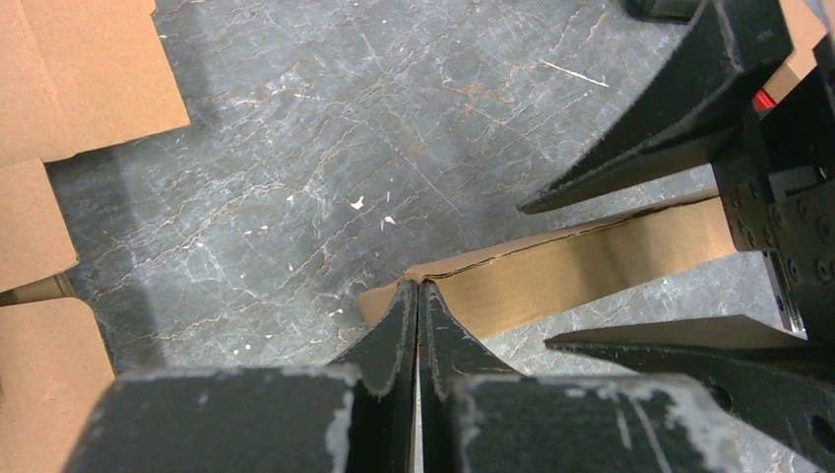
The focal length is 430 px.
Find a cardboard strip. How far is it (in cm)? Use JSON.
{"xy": [511, 283], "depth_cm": 16.9}
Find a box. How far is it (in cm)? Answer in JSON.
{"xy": [88, 86], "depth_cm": 22.1}
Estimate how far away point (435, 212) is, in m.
0.32
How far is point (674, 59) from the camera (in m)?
0.11
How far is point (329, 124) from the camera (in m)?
0.31
